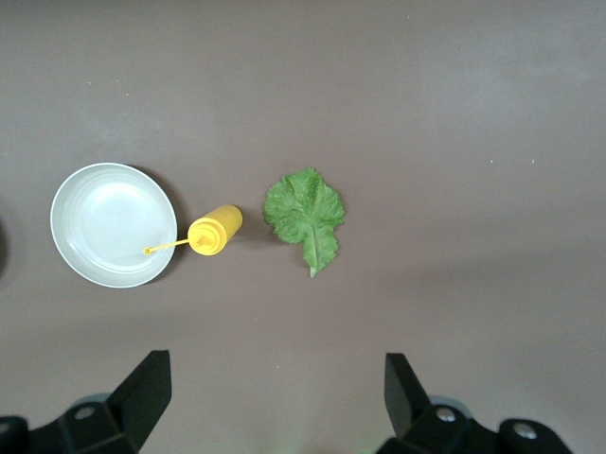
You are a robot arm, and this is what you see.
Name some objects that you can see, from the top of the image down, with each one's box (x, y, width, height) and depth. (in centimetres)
- white plate: [50, 163, 127, 125], 58.2 cm
- green leaf: [263, 167, 82, 110], 56.8 cm
- yellow squeeze bottle: [144, 204, 98, 51], 44.0 cm

